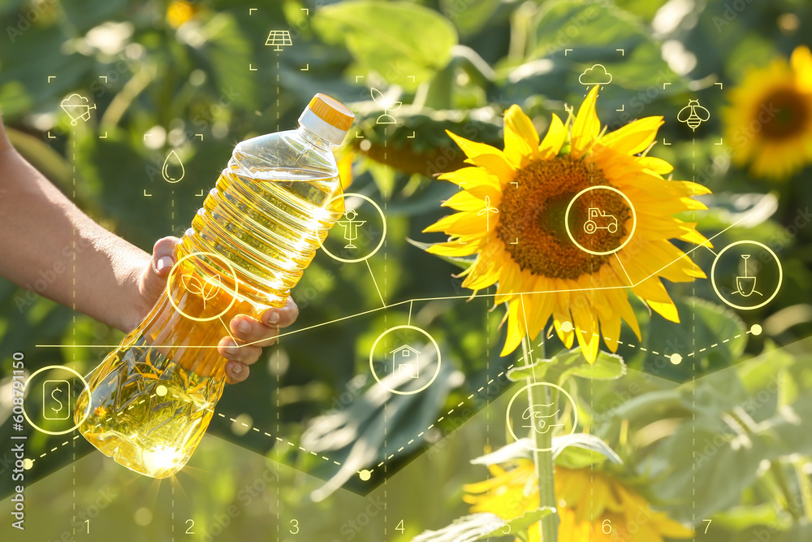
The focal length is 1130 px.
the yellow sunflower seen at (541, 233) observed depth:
73.5 centimeters.
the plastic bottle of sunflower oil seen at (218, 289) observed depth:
75.2 centimeters.
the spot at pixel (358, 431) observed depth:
86.2 centimeters.
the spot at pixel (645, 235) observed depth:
73.1 centimeters.
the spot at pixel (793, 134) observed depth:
108.8 centimeters.
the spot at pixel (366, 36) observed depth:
85.4 centimeters.
